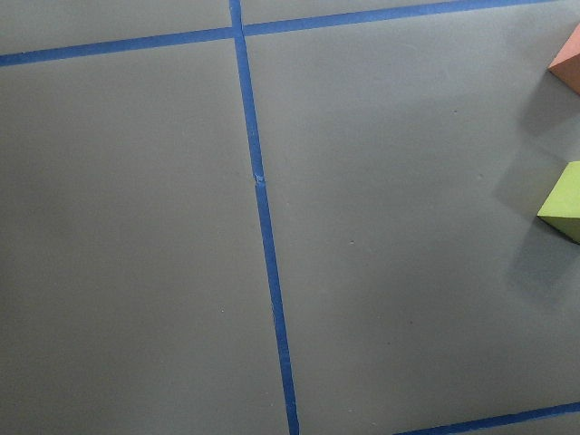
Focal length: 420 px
Measured point to point, the surface at x=517, y=337 and the surface at x=557, y=304 are 5.0 centimetres apart.
A string stretched from the surface at x=570, y=44 to the surface at x=440, y=64 would measure 11.8 centimetres.
The camera sees the surface at x=557, y=304 at a depth of 40.2 centimetres.
In this image, the depth of the surface at x=440, y=64 is roughly 38.8 centimetres.
Looking through the camera, the surface at x=55, y=311 is about 37.8 centimetres away.
